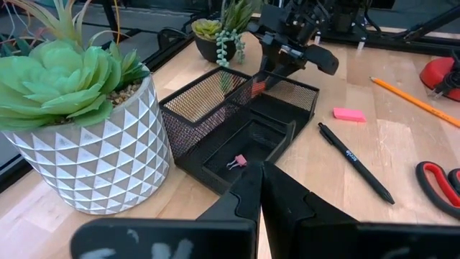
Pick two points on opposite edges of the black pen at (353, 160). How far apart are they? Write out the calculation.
Real size: about 14.0 cm
Opposite edges: (318, 124), (393, 203)
Size in pixels = sqrt((393 - 318)^2 + (203 - 124)^2) = 109 px
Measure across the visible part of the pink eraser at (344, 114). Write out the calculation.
Real size: about 5.0 cm
Opposite edges: (332, 112), (364, 117)
Size in pixels = sqrt((364 - 332)^2 + (117 - 112)^2) = 32 px
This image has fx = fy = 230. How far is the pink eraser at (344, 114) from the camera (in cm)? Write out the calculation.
Depth = focal length * real size / size in pixels = 230 * 5.0 / 32 = 35.9 cm
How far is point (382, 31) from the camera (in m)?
0.606
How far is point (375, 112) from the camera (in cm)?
38.4
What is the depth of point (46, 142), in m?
0.173
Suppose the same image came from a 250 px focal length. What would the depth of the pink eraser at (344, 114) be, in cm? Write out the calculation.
Depth = focal length * real size / size in pixels = 250 * 5.0 / 32 = 39.1 cm
